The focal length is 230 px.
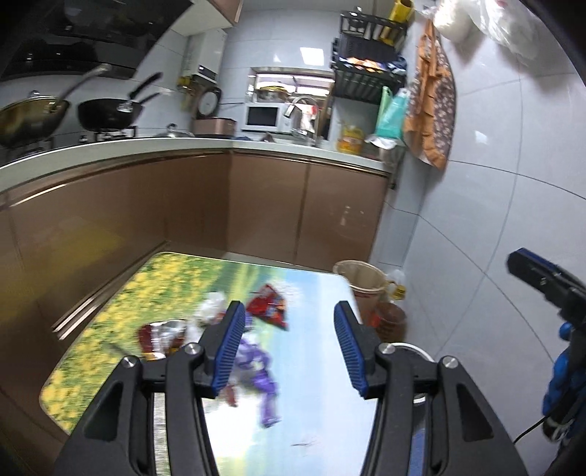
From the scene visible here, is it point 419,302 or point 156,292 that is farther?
point 419,302

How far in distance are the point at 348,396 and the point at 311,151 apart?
1.126m

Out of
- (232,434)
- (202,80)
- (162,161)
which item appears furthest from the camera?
(202,80)

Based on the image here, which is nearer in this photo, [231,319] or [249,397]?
[231,319]

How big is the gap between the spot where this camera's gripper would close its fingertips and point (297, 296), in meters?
0.419

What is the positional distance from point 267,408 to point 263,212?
3.767 feet

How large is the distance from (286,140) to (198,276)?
1.389 m

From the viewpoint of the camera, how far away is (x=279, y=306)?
17.86 inches

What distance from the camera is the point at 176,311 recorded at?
0.431 m

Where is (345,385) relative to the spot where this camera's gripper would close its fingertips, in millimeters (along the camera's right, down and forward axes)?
(94, 202, 192)

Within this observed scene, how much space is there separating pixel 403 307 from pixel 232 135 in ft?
5.203

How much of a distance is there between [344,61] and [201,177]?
997 mm

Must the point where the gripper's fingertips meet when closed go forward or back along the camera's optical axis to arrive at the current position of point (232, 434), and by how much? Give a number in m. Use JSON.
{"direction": "forward", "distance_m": 0.091}

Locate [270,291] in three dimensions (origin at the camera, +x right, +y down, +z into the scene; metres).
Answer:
(-0.039, 0.092, 0.450)

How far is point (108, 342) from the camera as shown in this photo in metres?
0.299

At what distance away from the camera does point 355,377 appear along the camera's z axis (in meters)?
0.074

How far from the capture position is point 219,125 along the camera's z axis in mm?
1380

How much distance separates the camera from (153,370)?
66 mm

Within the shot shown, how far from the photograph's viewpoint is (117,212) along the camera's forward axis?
0.495 meters

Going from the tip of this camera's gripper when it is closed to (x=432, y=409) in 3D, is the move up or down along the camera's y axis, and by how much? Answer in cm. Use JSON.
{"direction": "down", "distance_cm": 2.2}

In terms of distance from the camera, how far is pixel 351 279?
1160mm

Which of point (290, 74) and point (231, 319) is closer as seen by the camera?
point (231, 319)

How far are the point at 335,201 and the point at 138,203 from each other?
987 mm

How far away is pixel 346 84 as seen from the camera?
3.714 ft

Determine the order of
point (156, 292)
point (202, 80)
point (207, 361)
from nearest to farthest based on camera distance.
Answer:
point (207, 361) < point (156, 292) < point (202, 80)

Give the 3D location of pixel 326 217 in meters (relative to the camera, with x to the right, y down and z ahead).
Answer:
(0.212, -0.164, 1.276)

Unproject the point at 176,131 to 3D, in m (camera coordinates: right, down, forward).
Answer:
(-0.673, -0.679, 1.084)
